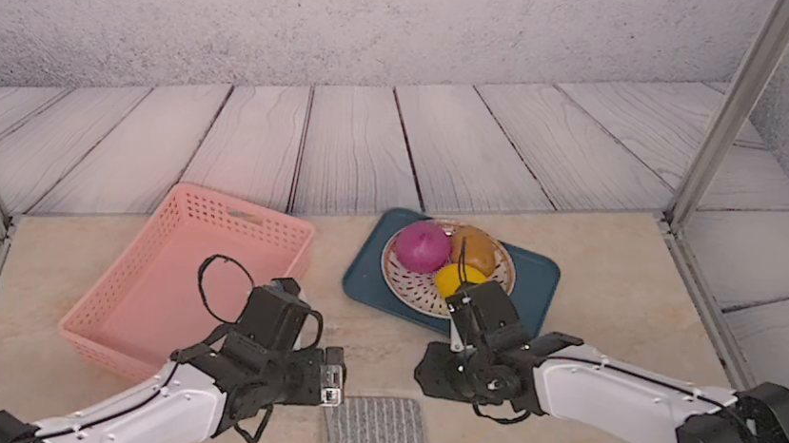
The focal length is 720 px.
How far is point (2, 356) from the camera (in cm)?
106.1
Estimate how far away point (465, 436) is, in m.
0.970
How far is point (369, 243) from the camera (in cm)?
118.4
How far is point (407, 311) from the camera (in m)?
1.070
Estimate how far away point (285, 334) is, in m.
0.728
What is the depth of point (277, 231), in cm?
114.5
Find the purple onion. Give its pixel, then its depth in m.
(420, 247), 1.109 m
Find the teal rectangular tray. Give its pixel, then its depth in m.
(365, 279), 1.143 m
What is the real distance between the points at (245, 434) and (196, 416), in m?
0.133
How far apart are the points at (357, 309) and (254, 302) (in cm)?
41.7
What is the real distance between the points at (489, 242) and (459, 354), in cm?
33.9
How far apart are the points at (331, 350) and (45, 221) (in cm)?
66.3
